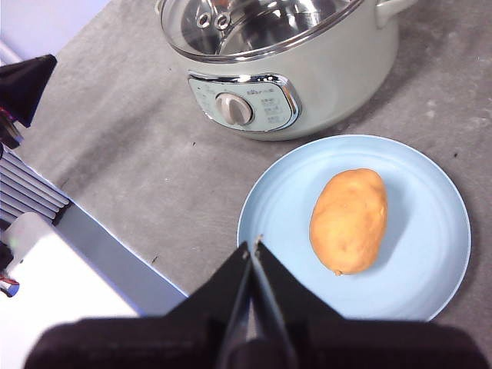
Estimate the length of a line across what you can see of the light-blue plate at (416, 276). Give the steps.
Real size ≈ 19.6 cm
Opposite edges: (276, 162), (458, 286)
Size in pixels = √((458 - 276)² + (286 - 162)²) = 220 px
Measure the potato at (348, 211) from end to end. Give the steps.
Real size ≈ 8.7 cm
Opposite edges: (348, 171), (348, 273)
Size in pixels = 273 - 171 = 102 px
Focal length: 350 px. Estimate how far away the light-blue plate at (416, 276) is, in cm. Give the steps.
Distance from the camera = focal length · real size / size in pixels = 350 · 19.6 / 220 = 31.2 cm
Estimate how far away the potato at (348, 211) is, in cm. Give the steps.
Distance from the camera = focal length · real size / size in pixels = 350 · 8.7 / 102 = 29.9 cm
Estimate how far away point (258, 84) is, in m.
0.317
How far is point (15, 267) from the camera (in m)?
0.456
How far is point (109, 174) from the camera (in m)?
0.488
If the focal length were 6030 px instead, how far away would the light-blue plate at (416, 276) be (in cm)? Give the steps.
Distance from the camera = focal length · real size / size in pixels = 6030 · 19.6 / 220 = 537.2 cm
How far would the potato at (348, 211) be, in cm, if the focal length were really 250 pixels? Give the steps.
Distance from the camera = focal length · real size / size in pixels = 250 · 8.7 / 102 = 21.3 cm
